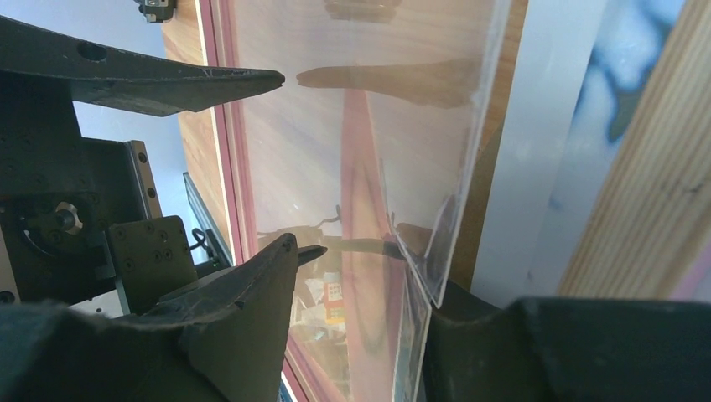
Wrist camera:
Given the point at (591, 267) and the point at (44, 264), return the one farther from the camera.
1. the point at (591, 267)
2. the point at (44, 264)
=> 2. the point at (44, 264)
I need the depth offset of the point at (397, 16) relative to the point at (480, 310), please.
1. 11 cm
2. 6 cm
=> 2. 6 cm
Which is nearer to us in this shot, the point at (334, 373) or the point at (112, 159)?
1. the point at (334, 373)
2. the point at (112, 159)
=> 2. the point at (112, 159)
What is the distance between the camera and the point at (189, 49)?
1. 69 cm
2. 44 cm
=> 2. 44 cm
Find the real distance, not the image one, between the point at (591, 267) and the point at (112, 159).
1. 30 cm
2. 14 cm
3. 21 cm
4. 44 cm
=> 3. 21 cm
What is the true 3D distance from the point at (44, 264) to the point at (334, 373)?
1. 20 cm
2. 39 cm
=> 1. 20 cm
